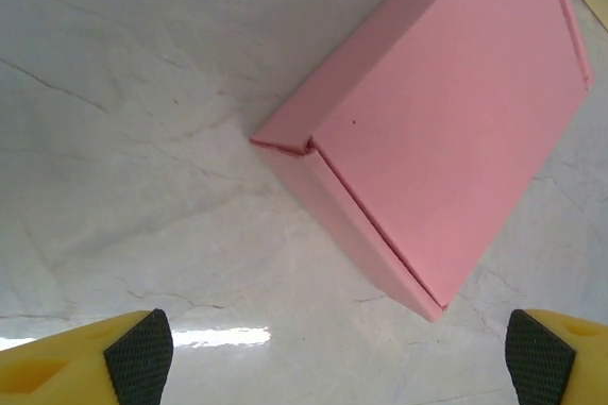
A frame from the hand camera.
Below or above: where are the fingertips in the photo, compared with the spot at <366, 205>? In the photo, the fingertips are below the spot at <366, 205>.
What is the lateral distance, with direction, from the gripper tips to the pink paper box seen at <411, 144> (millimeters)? It comes to 27 mm to the right.
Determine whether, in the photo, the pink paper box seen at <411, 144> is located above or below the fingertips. In the photo, the pink paper box seen at <411, 144> is above the fingertips.
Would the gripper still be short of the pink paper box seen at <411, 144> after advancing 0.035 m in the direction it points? yes
